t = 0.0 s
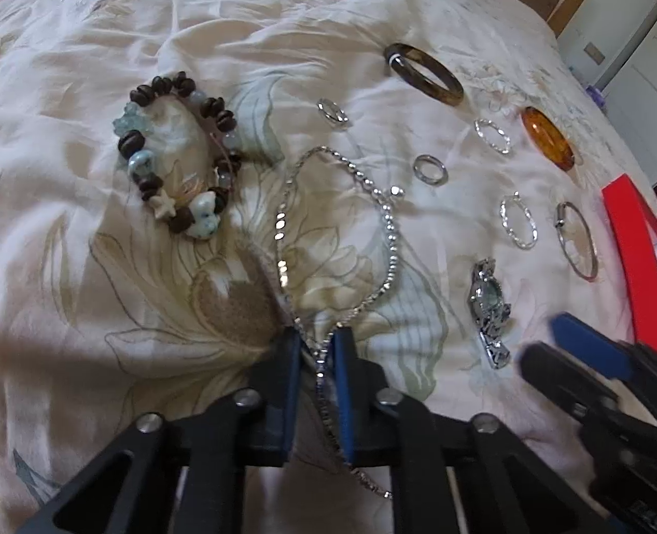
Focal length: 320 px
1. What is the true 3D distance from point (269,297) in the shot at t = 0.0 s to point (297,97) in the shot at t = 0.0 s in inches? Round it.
4in
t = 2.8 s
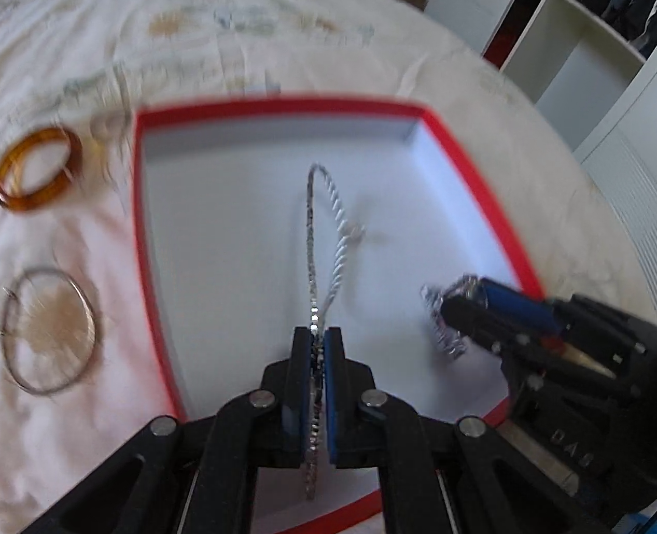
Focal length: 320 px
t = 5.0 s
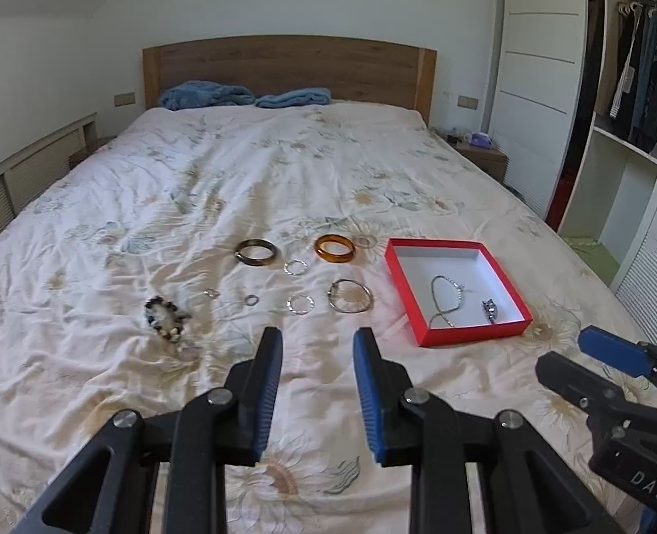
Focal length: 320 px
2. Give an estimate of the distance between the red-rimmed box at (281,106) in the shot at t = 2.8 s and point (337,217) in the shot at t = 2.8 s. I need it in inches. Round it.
3in
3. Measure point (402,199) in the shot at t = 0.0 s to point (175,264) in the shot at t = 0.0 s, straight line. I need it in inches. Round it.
4in
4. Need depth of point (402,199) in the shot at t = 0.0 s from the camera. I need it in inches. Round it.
6in
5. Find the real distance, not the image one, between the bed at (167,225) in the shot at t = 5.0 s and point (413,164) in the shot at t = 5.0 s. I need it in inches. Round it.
33in
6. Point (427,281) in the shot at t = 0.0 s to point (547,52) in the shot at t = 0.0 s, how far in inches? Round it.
48in
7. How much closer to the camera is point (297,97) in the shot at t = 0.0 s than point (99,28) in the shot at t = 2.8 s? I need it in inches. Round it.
3in
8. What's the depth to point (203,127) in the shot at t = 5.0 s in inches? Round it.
50in
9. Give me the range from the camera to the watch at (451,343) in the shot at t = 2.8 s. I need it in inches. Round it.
7in
